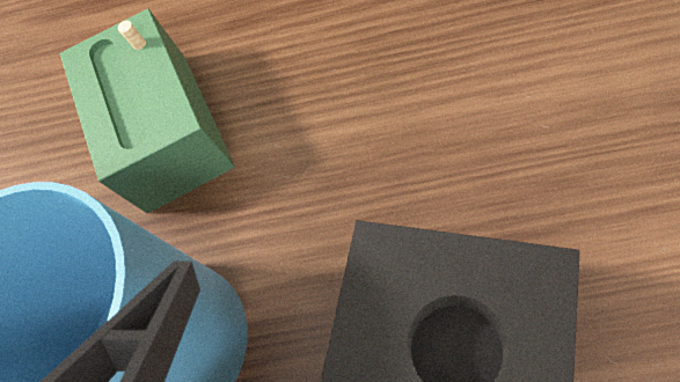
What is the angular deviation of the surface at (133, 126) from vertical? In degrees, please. 90
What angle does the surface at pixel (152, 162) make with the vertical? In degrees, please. 0
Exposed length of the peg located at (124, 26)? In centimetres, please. 1.5
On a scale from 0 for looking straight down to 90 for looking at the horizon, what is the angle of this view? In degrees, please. 28
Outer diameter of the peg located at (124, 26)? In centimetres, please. 0.8
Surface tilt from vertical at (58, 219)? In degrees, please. 0
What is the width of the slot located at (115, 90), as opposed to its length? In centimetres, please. 1.6
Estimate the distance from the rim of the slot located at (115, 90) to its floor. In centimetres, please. 0.4
